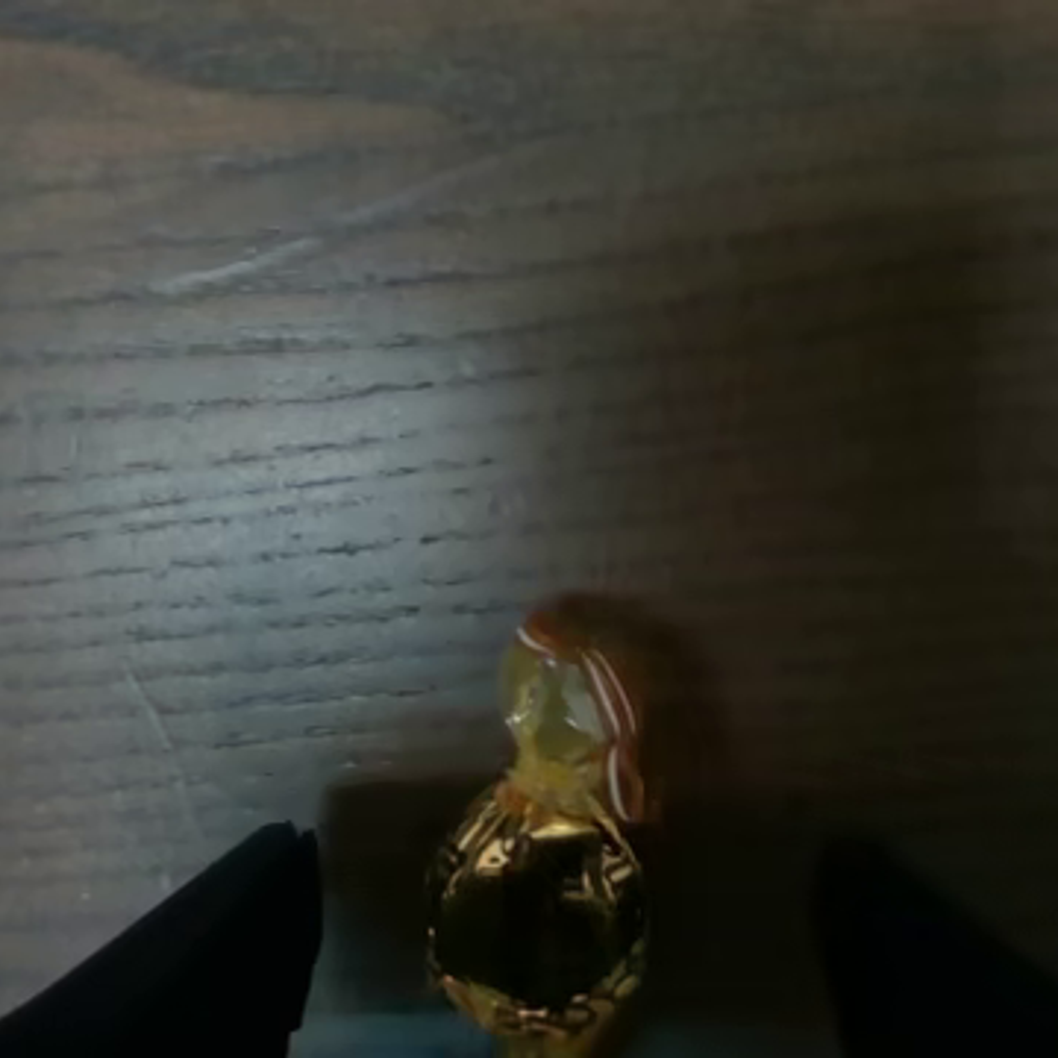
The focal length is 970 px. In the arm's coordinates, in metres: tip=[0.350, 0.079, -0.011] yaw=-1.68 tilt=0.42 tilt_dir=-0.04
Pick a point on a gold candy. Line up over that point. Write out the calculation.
Gold candy: pixel (536, 877)
Spot straight below the gripper: (582, 833)
Error right in the image ~ -0.003 m
Error up in the image ~ 0.002 m
Image right, in the arm's axes = (cos(yaw), sin(yaw)) = (cos(-1.68), sin(-1.68)) = (-0.109, -0.994)
Image up, in the arm's axes = (-sin(yaw), cos(yaw)) = (0.994, -0.109)
Move = error right * image right + error up * image up = -0.003 * (-0.109, -0.994) + 0.002 * (0.994, -0.109) = (0.002, 0.003) m
Goal = tip + move = (0.350, 0.079) + (0.002, 0.003) = (0.352, 0.082) m
Distance to move = sqrt(0.002**2 + 0.003**2) = 0.004 m
Lined up to begin with (within 0.02 m)? 0.004 < 0.02, so yes
